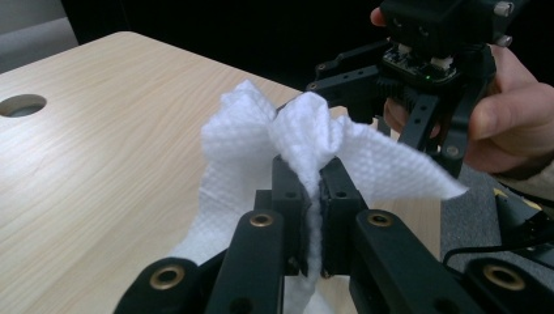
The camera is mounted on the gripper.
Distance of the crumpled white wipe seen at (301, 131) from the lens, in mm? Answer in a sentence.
It's roughly 95 millimeters from the lens.
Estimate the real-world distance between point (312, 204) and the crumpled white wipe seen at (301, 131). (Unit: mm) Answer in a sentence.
That's roughly 25 millimeters.
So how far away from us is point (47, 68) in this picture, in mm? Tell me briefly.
Somewhere near 411 millimeters.
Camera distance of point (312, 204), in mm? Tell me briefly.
Roughly 88 millimeters from the viewpoint.
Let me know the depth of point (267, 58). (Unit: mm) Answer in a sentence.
It's about 928 millimeters away.
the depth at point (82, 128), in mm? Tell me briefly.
Approximately 337 millimeters.
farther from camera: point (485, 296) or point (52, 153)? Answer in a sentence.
Point (52, 153) is the more distant one.
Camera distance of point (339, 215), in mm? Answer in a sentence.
The camera is 76 millimeters from point (339, 215).
